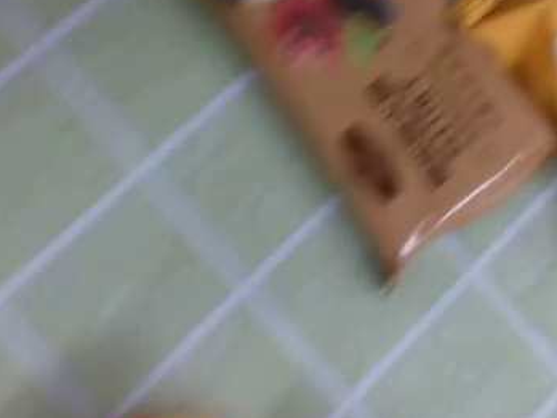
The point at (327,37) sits 0.25 metres from the camera.
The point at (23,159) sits 0.24 metres from the camera.
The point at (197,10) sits 0.26 metres from the camera.
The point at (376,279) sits 0.26 metres from the camera.
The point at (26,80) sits 0.25 metres from the camera.
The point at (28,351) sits 0.24 metres from the camera.
